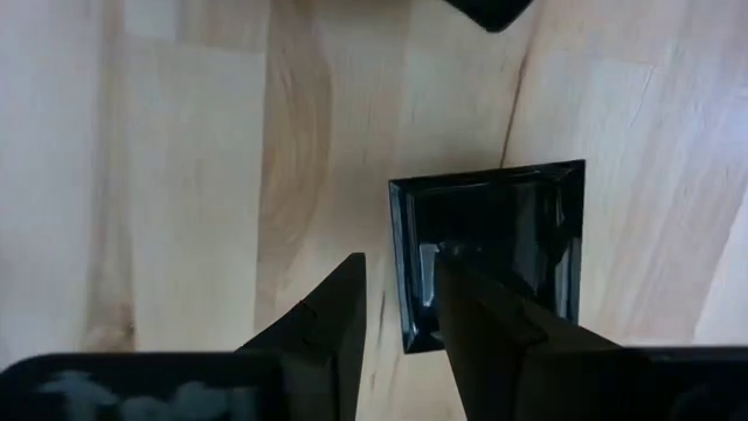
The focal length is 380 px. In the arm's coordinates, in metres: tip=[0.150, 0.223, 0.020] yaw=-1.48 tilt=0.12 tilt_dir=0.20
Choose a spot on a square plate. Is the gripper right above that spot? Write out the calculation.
Square plate: pixel (497, 253)
Where the gripper would land: (402, 243)
Error right in the image ≈ 0.034 m
Error up in the image ≈ -0.003 m
Image right, in the arm's axes = (cos(yaw), sin(yaw)) = (cos(-1.48), sin(-1.48)) = (0.091, -0.996)
Image up, in the arm's axes = (-sin(yaw), cos(yaw)) = (0.996, 0.091)
Move = error right × image right + error up × image up = 0.034 × (0.091, -0.996) + (-0.003) × (0.996, 0.091) = (0.000, -0.034) m
New position = tip + move = (0.150, 0.223) + (0.000, -0.034) = (0.150, 0.189) m
Distance to move = √(0.000² + (-0.034)²) = 0.034 m
Lined up (within 0.02 m)? 0.034 ≥ 0.02, so no
